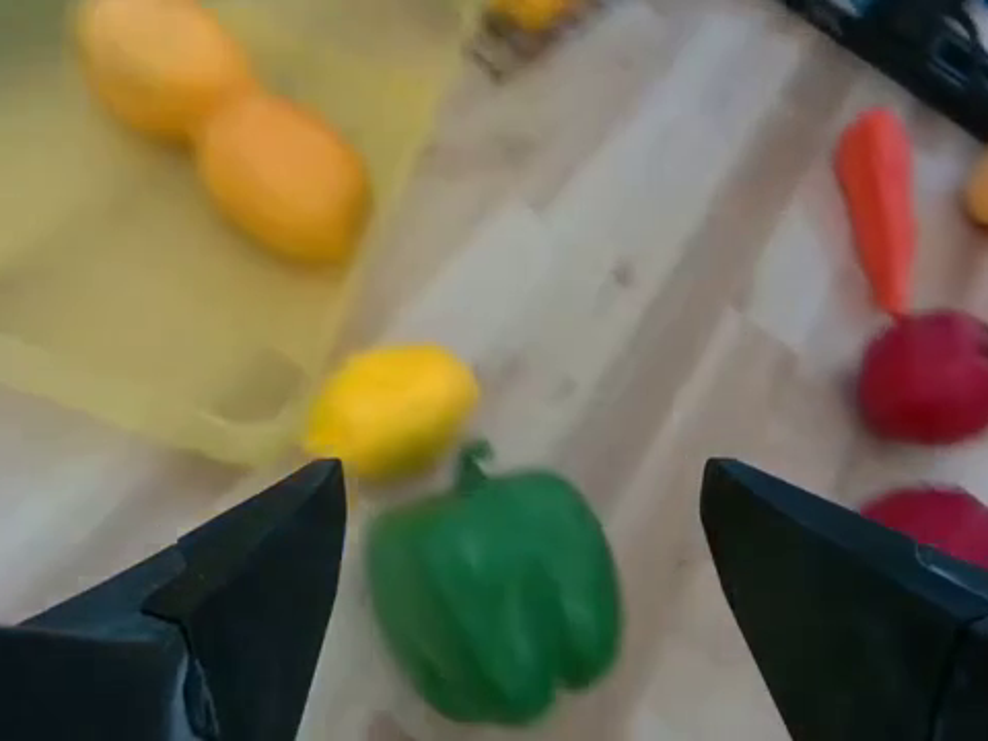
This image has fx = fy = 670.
- Assuming the green pepper at (x=490, y=569) and the carrot were identical in real size, which would cover more pixels, the green pepper at (x=490, y=569) or the carrot?
- the green pepper
- If the image is covered over from the top downward, is the green pepper at (x=490, y=569) hidden before the carrot?
- no
- If this photo were converted to a disparity image with closer points shown lighter, which would be darker, the green pepper at (x=490, y=569) or the carrot?
- the carrot
- If this photo were printed on thin paper and viewed through the back against a light, would the carrot appear to the left or right of the green pepper at (x=490, y=569)?
- left
- If y counts upward from the bottom of the image, does max(y of the green pepper at (x=490, y=569), y of the carrot) equal the y of the green pepper at (x=490, y=569)?
- no
- Where, left or right, would the carrot be in a top-bottom flipped copy of the picture?
- right
